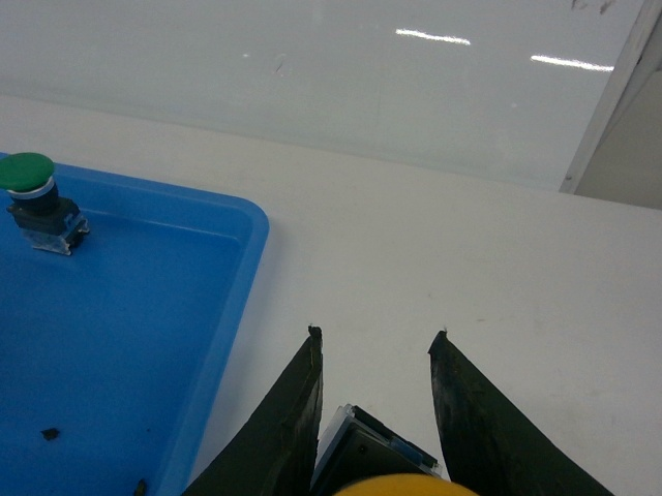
In this image, the depth of pixel 492,37 is roughly 433 mm.
The z-distance from the camera to pixel 49,91 is 494 mm.
From the viewpoint, pixel 612,29 is farther than pixel 54,299 by approximately 115 mm.
From the lens, pixel 233,299 is about 296 mm away.
Along the camera's viewing axis, pixel 291,261 is 365 mm out.
Along the camera's viewing axis, pixel 85,404 is 263 mm out.
